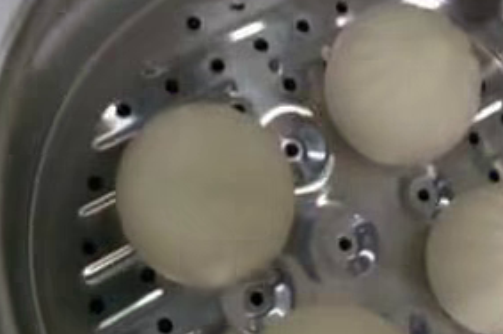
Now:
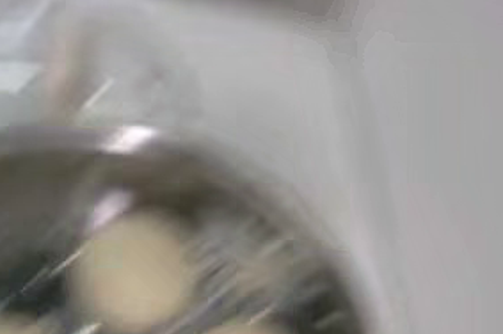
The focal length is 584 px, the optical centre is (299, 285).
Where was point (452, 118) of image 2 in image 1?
out of view
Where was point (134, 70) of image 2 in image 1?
out of view
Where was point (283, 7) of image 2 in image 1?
out of view
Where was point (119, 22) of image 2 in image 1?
out of view
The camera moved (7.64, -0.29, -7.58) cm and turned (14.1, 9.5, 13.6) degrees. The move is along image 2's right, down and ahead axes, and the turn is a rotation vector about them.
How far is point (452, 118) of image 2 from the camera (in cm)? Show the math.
Same point in image 1: out of view, so can't triangulate
Depth by eye ~ 64.3 cm
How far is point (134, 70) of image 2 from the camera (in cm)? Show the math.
Same point in image 1: out of view, so can't triangulate
Depth by eye ~ 61.8 cm
